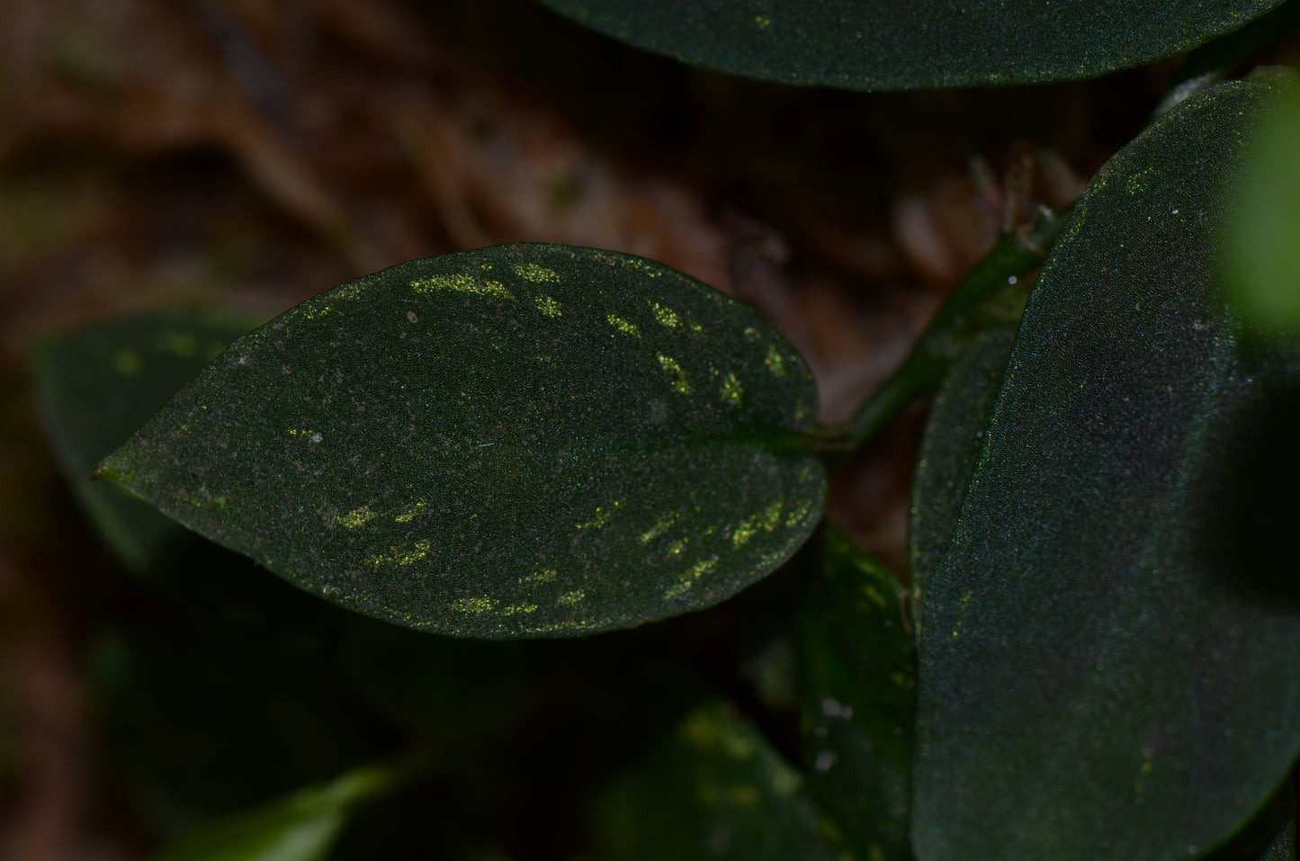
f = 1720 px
1. what is distance of the green stem at <951, 328> to the camera
About 11 centimeters from the camera.
